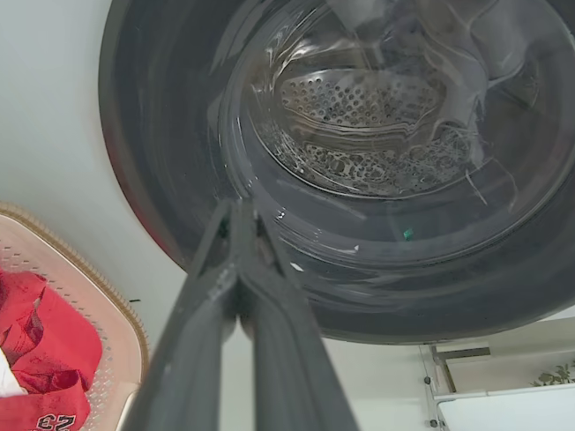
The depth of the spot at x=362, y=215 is 48cm.
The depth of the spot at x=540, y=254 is 43cm.
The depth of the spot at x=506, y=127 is 38cm.
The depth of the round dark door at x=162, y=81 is 33cm.
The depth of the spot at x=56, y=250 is 41cm.
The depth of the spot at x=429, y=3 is 32cm.
